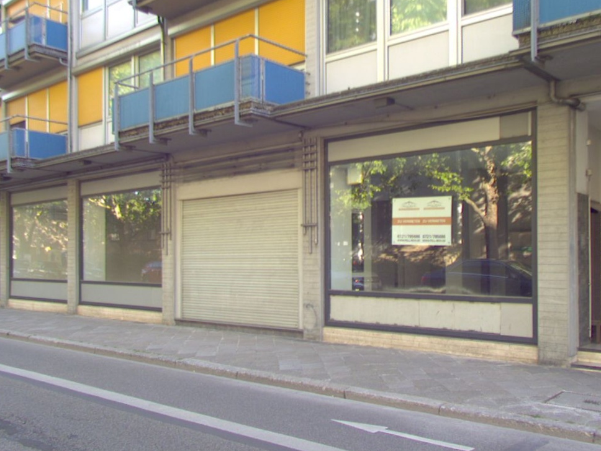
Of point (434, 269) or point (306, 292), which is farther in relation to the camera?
point (434, 269)

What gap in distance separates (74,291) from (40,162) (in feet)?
10.6

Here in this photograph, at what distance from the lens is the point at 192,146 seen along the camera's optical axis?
12.3 m

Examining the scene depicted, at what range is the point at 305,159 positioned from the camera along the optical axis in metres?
10.6

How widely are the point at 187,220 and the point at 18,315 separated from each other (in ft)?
22.8

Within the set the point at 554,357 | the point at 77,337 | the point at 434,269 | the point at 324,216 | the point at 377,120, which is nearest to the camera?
the point at 554,357

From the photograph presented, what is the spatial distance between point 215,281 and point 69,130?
6.45 meters

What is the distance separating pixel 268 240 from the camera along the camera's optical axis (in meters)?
11.4

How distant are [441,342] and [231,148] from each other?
540cm

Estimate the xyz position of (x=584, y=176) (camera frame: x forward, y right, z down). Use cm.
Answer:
(812, 368, -62)

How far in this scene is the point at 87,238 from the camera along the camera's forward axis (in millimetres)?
15852

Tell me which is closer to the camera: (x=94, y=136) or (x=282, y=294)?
(x=282, y=294)

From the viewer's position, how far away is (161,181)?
43.4 ft

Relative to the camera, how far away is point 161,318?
1329cm

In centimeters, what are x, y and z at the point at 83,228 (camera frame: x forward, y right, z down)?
(1576, -555, 7)

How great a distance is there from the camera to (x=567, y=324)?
7.78 meters

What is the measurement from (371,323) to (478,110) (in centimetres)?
351

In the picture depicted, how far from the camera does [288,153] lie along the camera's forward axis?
11.1m

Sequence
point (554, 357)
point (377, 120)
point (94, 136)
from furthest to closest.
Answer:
point (94, 136) > point (377, 120) > point (554, 357)

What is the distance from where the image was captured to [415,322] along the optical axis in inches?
366

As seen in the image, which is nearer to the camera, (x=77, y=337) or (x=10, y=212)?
(x=77, y=337)

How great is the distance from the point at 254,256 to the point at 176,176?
9.27 ft

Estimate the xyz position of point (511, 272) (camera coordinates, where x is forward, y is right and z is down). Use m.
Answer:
(16.42, 5.58, 1.20)
